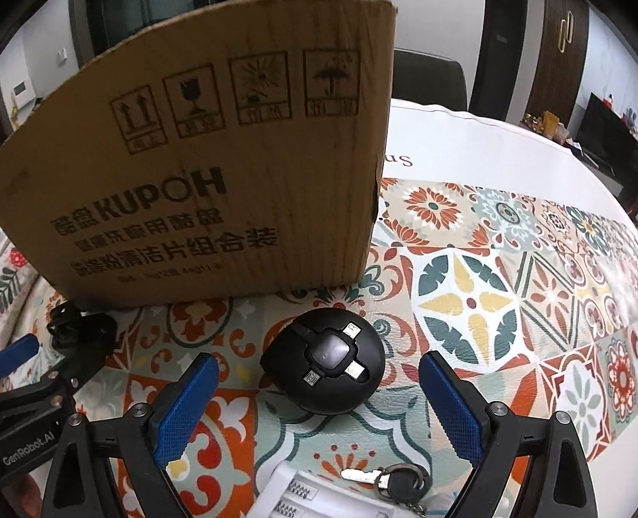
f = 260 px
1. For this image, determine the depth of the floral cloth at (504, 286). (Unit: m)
0.157 metres.
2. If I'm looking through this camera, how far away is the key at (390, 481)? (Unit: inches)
3.4 inches.
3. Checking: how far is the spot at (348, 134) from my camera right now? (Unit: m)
I'd say 0.082 metres.
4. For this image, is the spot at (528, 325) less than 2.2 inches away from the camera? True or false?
false
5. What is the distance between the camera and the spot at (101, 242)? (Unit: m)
That's 0.098 metres.
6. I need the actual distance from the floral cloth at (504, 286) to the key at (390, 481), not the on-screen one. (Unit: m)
0.152 metres or so.
